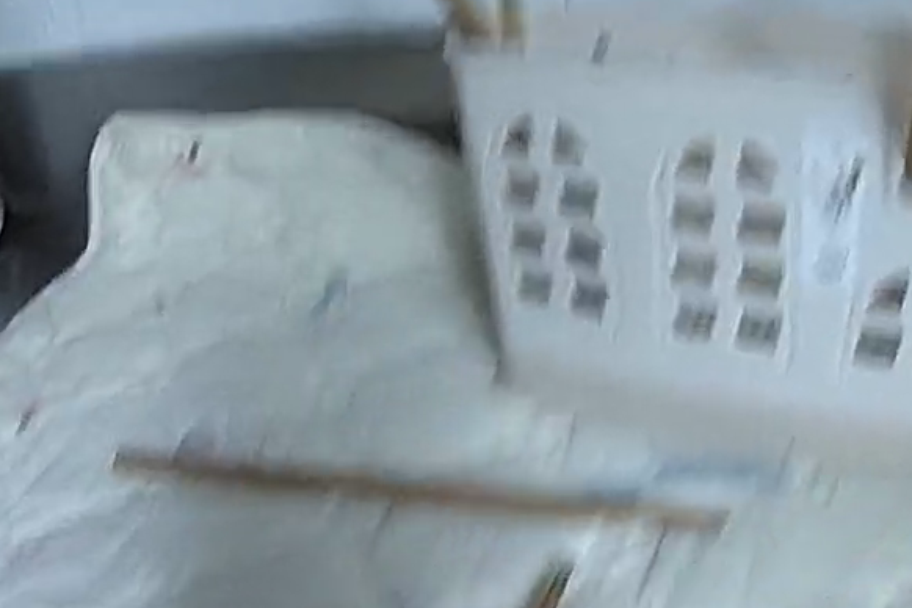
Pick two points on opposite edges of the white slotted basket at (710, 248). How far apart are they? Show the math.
True size ≈ 14.9 cm
Edges: (727, 440), (748, 21)
Size in the image = sqrt((748 - 727)^2 + (440 - 21)^2) = 420 px
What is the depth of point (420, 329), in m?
0.430
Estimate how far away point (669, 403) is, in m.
0.343
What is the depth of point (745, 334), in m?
0.312
